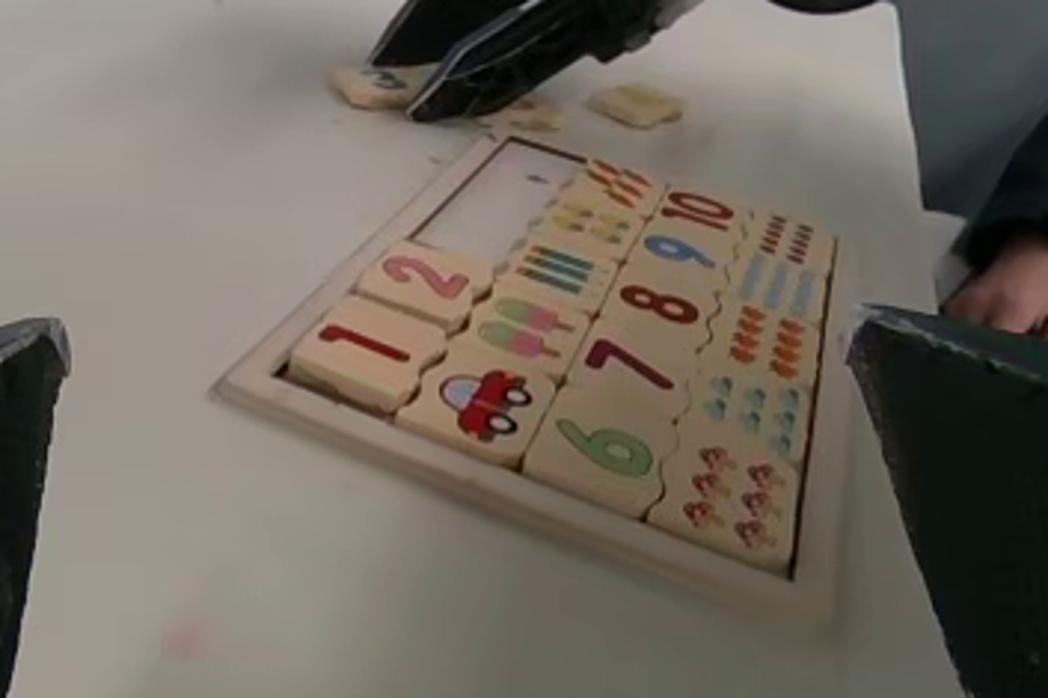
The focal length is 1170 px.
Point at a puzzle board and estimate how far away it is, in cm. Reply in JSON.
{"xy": [583, 343], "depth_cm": 29.4}
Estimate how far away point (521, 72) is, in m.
0.425
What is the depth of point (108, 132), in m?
0.365
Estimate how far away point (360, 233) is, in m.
0.334
